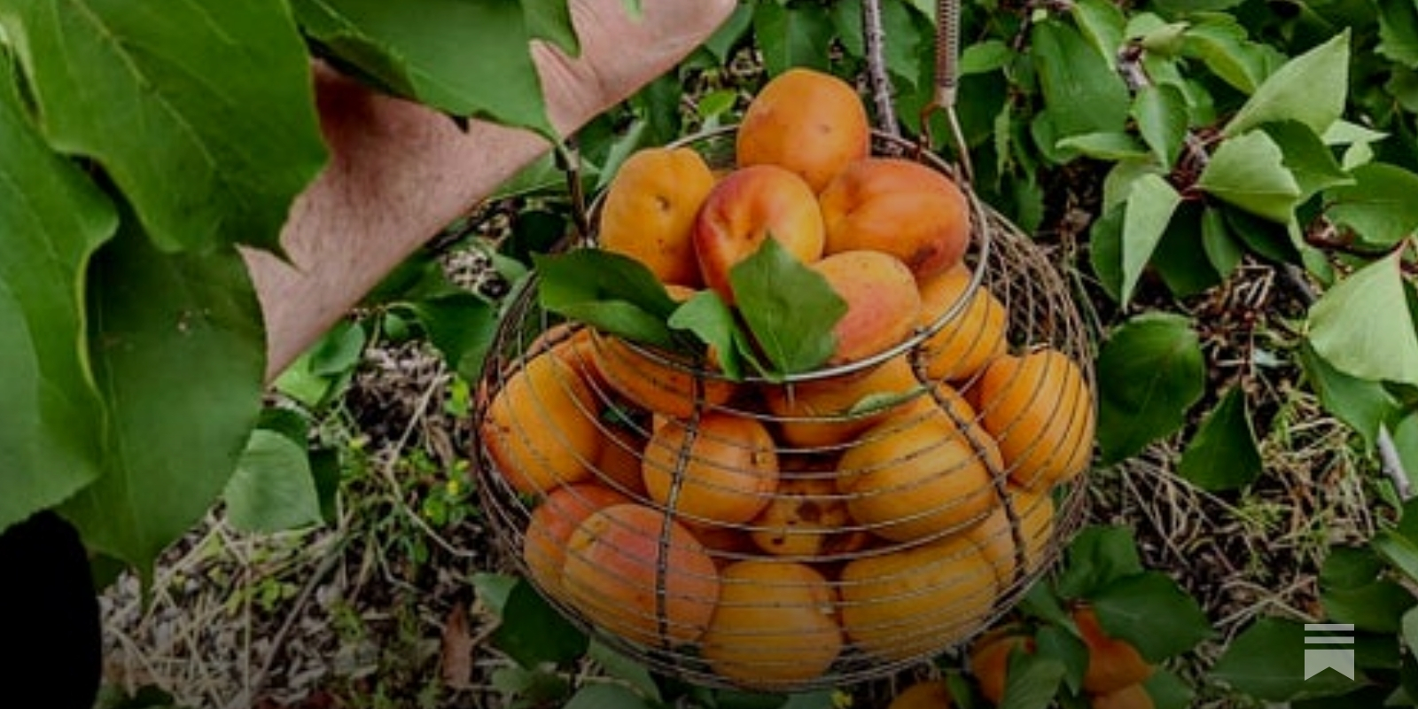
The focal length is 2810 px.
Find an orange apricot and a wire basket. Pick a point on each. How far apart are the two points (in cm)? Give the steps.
Orange apricot: at (898, 213), depth ≈ 88.2 cm
Wire basket: at (793, 477), depth ≈ 90.1 cm
Difference across the image ≈ 9.0 cm
Depth difference = 90.1 − 88.2 = 1.9 cm
Straight-line distance = √(difference across the image² + depth difference²) = √(9.0² + 1.9²) = 9.2 cm
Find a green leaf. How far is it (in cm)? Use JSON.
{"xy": [167, 389], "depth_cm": 65.0}
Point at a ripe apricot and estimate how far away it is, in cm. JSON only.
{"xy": [916, 597], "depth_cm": 92.4}
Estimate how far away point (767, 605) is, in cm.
92.0
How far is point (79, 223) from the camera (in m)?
0.614
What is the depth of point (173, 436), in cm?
64.9
